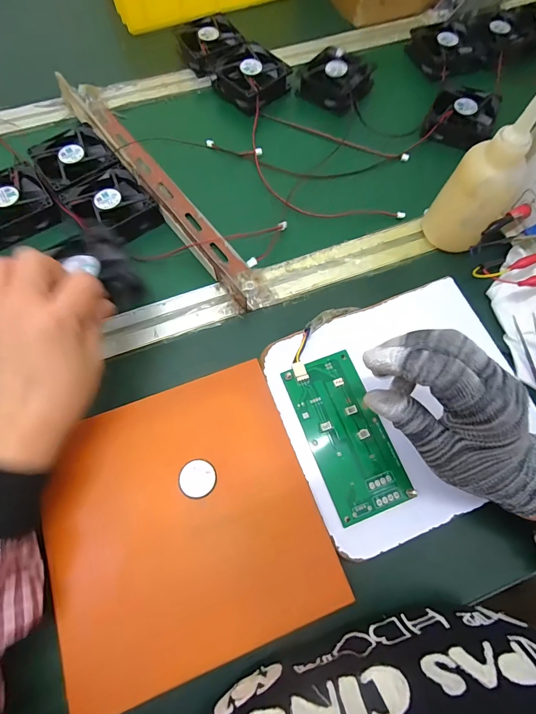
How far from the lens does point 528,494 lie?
24.0cm

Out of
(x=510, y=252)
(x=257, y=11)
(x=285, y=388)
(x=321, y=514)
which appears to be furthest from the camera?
(x=257, y=11)

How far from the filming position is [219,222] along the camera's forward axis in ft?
1.88

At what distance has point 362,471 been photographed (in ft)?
0.97

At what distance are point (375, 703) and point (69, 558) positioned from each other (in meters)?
0.22

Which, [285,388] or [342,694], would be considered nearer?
[342,694]

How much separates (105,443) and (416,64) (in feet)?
2.12

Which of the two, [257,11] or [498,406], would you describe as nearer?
[498,406]

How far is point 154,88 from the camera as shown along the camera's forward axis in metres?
0.49

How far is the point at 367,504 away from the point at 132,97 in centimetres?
56.5

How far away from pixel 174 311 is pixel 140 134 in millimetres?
282

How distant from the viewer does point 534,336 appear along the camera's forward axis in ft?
1.12

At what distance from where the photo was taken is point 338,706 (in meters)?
0.19

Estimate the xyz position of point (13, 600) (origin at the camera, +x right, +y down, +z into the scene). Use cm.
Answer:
(-16.0, 15.4, 22.8)

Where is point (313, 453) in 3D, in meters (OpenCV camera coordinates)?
(0.038, 0.081, 0.302)

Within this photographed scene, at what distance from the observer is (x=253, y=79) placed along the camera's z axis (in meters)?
0.47

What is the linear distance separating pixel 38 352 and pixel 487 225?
40.0 cm

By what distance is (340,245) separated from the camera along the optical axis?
15.70 inches

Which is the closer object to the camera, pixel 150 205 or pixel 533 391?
pixel 533 391

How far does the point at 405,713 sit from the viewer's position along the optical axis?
0.18 meters

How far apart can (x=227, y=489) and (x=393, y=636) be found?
0.15 m

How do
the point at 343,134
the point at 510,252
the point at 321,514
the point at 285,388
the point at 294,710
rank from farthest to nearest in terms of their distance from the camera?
1. the point at 343,134
2. the point at 510,252
3. the point at 285,388
4. the point at 321,514
5. the point at 294,710

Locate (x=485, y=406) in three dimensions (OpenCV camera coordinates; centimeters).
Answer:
(12.1, 2.8, 20.2)
